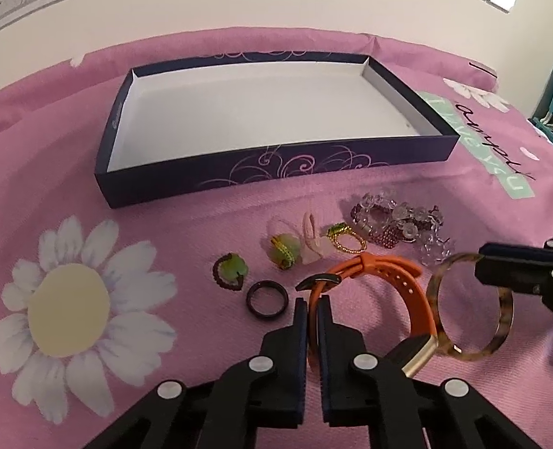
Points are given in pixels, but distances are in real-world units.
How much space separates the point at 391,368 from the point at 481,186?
239 mm

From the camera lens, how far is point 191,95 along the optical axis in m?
0.28

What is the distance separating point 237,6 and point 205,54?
8.0 cm

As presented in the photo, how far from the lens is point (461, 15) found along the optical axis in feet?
1.19

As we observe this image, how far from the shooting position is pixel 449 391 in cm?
5.7

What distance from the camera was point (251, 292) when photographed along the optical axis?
0.503 ft

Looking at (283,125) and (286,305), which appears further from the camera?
(283,125)

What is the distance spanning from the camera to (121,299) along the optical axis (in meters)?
0.15

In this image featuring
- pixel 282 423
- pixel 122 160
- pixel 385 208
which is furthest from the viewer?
pixel 122 160

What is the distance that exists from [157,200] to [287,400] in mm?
163

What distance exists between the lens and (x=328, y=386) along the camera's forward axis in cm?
7.0

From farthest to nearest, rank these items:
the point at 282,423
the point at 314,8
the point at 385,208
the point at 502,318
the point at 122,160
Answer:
the point at 314,8
the point at 122,160
the point at 385,208
the point at 502,318
the point at 282,423

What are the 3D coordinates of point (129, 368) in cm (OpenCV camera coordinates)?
(-7.6, 7.1, 12.2)

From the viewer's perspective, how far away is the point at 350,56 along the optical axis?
32.6 centimetres

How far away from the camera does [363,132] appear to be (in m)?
0.26

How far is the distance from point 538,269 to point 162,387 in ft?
0.57

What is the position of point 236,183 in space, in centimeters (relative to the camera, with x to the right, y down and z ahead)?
(-2.8, -2.9, 20.3)

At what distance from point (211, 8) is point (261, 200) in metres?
0.30

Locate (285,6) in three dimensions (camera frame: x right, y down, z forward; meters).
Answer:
(0.004, -0.305, 0.331)

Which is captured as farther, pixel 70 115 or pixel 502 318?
pixel 70 115

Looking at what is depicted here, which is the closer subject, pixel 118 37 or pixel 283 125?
pixel 283 125

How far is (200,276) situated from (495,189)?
273mm

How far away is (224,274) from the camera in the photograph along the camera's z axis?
0.16m
